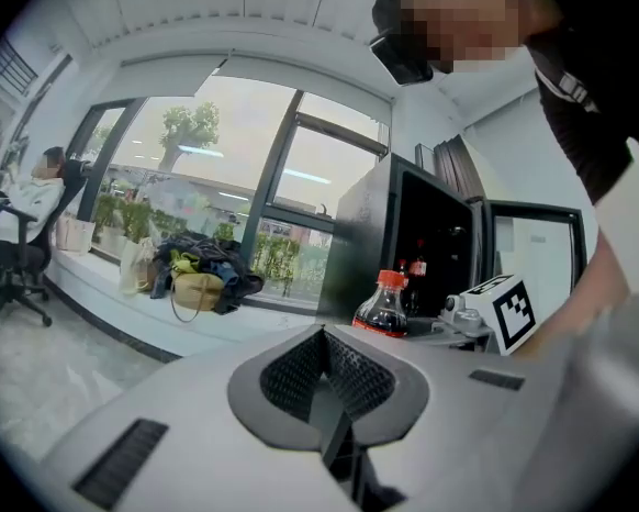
Which sits further from the lens, pixel (x=427, y=168) or the black fridge @ (x=430, y=234)? pixel (x=427, y=168)
Identify the one closer to the camera: pixel (x=340, y=141) or pixel (x=461, y=203). pixel (x=461, y=203)
Report the depth value at pixel (x=276, y=218). (Unit: meters) Round it. about 1.09m
I wonder if pixel (x=239, y=140) is further away from the camera than pixel (x=371, y=282). Reply YES or NO. YES
Along the viewing direction, how far away is pixel (x=238, y=163), in meters? Round it. about 1.04m
how far away is pixel (x=238, y=163) from the black fridge @ (x=430, y=234)
(Unit: meters) Round it. about 1.27m
